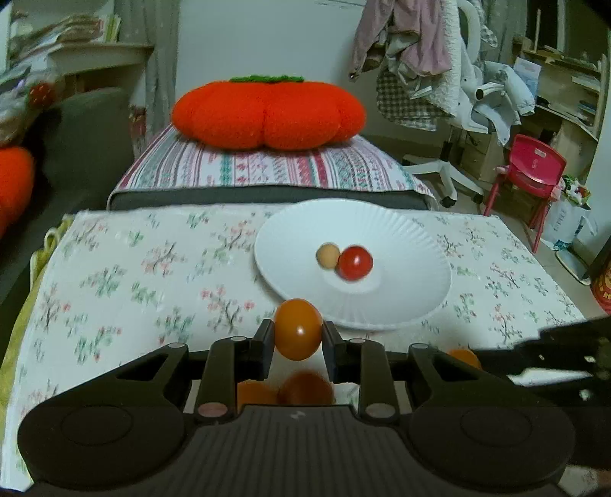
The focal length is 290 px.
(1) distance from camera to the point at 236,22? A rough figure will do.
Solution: I'd say 50 inches.
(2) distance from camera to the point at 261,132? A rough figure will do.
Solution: I'd say 16 inches.
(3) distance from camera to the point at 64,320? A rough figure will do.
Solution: I'd say 8 inches.
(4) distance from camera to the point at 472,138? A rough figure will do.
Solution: I'd say 45 inches.
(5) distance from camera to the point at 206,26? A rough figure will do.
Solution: I'd say 50 inches.
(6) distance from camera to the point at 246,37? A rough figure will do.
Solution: I'd say 53 inches.
